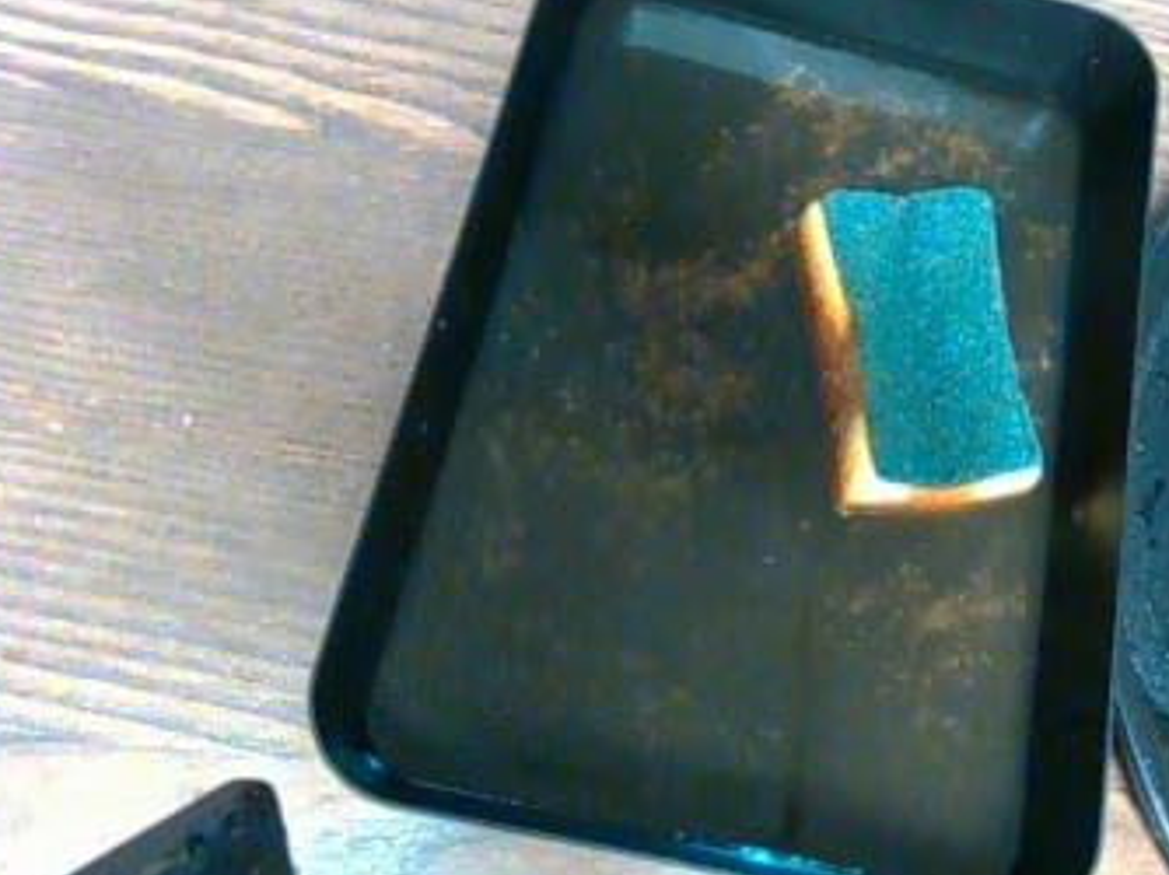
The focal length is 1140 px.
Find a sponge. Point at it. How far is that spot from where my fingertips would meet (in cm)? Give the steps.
Where the fingertips would meet: pixel (730, 846), depth ≈ 9.5 cm
Sponge: pixel (932, 439), depth ≈ 30.5 cm
Forward = object depth - fingertip depth = 30.5 - 9.5 = 21.0 cm
Right of the fingertips ≈ 5.2 cm
Down from the fingertips ≈ -3.5 cm
Distance = √(forward² + right² + down²) = √(21.0² + 5.2² + (-3.5)²) = 21.9 cm
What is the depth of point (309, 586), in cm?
29.8
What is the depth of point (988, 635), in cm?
31.9
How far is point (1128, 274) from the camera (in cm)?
33.1
